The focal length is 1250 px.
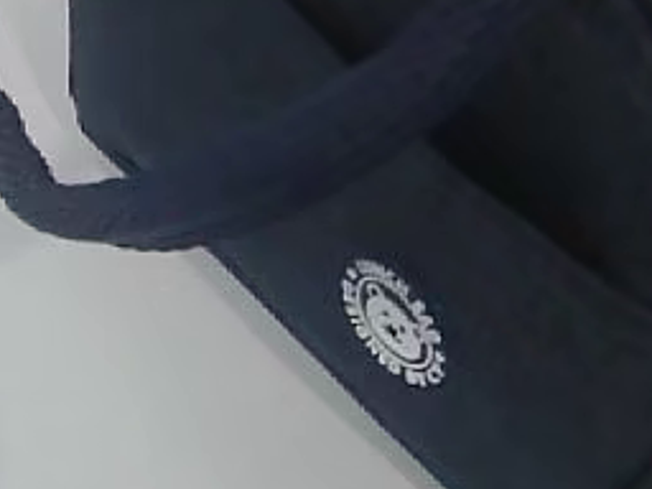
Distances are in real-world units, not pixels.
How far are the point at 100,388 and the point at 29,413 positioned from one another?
2.1 centimetres

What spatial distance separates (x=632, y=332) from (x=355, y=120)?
0.235 ft

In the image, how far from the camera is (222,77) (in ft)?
0.945

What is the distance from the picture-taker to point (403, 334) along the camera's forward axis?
10.92 inches

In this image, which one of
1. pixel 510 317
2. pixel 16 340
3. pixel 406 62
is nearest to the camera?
pixel 406 62

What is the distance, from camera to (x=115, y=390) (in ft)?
1.130

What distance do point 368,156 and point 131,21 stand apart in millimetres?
147

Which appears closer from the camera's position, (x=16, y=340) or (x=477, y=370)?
(x=477, y=370)

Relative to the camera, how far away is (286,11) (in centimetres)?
25.5

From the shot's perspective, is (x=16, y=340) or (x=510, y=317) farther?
(x=16, y=340)

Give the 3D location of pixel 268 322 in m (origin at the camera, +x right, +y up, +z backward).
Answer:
(-0.016, -0.022, -0.356)

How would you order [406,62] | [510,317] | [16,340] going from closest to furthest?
[406,62], [510,317], [16,340]

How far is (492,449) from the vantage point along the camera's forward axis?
0.916 feet

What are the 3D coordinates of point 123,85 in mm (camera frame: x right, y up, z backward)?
(-54, 43, -336)

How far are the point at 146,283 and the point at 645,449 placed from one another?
17.0 cm

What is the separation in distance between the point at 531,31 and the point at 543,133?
0.73 inches

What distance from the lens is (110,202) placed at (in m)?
0.190

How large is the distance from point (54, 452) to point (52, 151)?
0.103m

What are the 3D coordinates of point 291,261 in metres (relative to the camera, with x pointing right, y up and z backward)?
(-0.008, -0.004, -0.304)

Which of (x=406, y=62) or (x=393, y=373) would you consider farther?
(x=393, y=373)

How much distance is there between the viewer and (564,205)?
21.5cm

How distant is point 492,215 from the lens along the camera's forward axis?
9.03 inches

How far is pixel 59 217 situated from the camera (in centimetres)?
19.5
